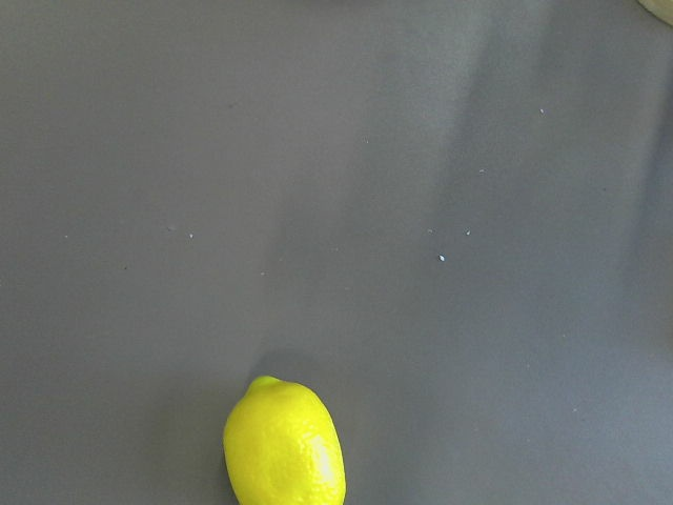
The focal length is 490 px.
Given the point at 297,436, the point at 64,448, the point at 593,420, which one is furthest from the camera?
the point at 64,448

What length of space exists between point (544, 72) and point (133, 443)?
363mm

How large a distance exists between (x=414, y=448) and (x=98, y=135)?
11.81 inches

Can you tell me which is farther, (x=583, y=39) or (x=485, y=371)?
(x=583, y=39)

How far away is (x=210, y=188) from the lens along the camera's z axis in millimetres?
331

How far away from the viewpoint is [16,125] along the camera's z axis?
34.9cm

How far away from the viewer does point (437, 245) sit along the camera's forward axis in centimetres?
31.4

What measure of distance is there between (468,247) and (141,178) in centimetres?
22.6

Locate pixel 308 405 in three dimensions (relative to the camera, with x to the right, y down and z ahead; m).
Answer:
(-0.016, 0.084, 0.263)

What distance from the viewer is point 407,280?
0.312 metres

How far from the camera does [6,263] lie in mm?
335

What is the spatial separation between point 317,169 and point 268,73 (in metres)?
0.079

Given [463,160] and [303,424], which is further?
[463,160]

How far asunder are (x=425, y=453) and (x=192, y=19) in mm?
335

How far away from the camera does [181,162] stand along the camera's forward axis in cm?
33.6

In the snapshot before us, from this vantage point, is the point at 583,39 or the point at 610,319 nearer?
the point at 610,319

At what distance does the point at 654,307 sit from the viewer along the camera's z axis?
0.298 meters

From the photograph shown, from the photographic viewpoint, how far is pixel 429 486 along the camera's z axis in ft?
0.964

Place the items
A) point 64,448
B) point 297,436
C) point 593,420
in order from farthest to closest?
point 64,448 → point 593,420 → point 297,436

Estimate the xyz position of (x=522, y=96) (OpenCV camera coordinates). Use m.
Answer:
(0.122, -0.103, 0.323)

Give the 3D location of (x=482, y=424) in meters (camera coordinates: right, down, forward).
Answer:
(0.088, 0.106, 0.296)

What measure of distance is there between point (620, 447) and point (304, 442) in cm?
19.1

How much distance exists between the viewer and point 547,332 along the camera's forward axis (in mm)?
301
